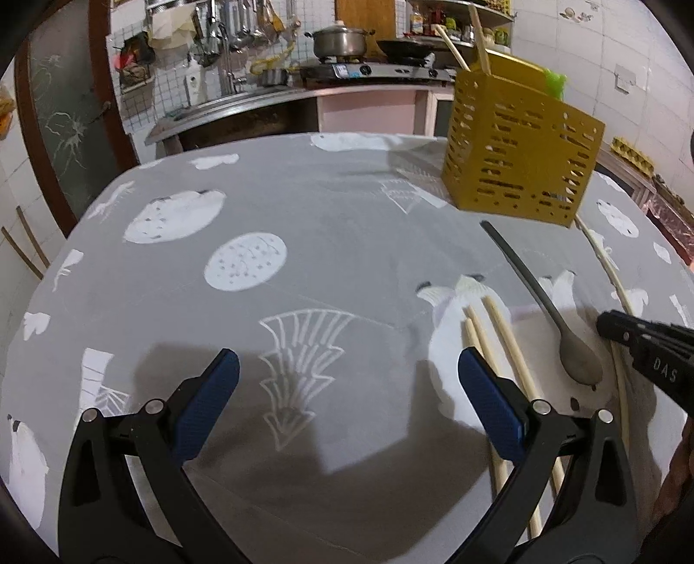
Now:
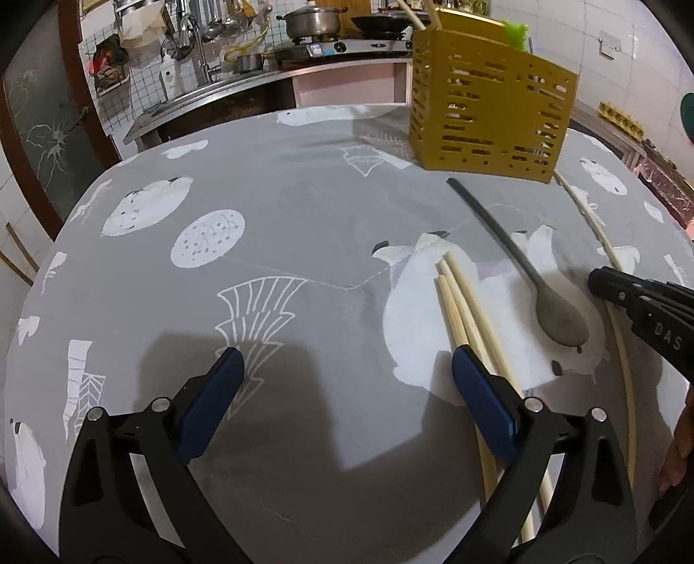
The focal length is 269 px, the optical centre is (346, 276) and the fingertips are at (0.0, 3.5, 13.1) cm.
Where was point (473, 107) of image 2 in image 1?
[510, 153]
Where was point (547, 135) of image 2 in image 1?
[572, 181]
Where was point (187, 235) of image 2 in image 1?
[222, 255]
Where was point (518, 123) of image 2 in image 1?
[548, 170]
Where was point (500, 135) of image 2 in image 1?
[531, 180]
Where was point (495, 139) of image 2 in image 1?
[526, 184]
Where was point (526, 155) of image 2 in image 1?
[551, 200]
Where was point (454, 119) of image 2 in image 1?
[491, 163]
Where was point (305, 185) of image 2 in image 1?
[345, 216]
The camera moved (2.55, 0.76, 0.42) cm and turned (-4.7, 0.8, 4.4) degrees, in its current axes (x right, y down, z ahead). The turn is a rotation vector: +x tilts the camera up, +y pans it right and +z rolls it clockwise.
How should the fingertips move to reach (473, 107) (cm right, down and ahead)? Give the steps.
Match in image 1: (510, 153)
Lens distortion: too large to triangulate
Depth ≈ 17.1 cm
Right of the camera ≈ 10.4 cm
Down from the camera ≈ -13.9 cm
From the fingertips = (right, down, depth) - fingertips = (10.4, -13.9, 17.1) - (0.0, 3.5, 13.1) = (10.4, -17.4, 4.0) cm
Between the fingers? no
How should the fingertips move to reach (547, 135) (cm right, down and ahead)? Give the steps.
Match in image 1: (572, 181)
Lens distortion: too large to triangulate
Depth ≈ 17.5 cm
Right of the camera ≈ 19.1 cm
Down from the camera ≈ -13.5 cm
From the fingertips = (right, down, depth) - fingertips = (19.1, -13.5, 17.5) - (0.0, 3.5, 13.1) = (19.1, -17.0, 4.4) cm
Between the fingers? no
